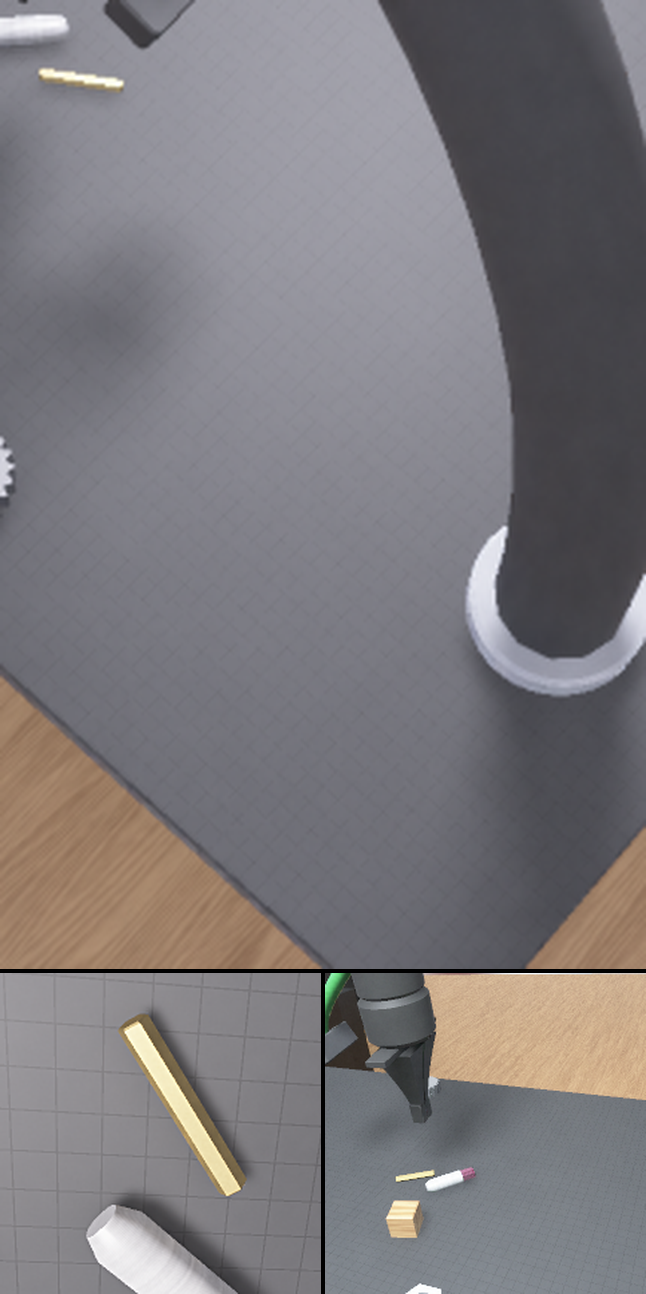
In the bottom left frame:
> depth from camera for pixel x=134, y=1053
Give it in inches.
Maybe 5.9 inches.
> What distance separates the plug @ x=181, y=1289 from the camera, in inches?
The camera is 6.4 inches from the plug @ x=181, y=1289.
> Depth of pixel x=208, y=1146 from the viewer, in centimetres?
About 15.5 centimetres from the camera.
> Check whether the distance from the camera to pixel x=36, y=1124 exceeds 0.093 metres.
Yep
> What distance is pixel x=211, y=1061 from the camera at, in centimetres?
Estimated at 15.4 centimetres.
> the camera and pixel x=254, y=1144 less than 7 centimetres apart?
Nope
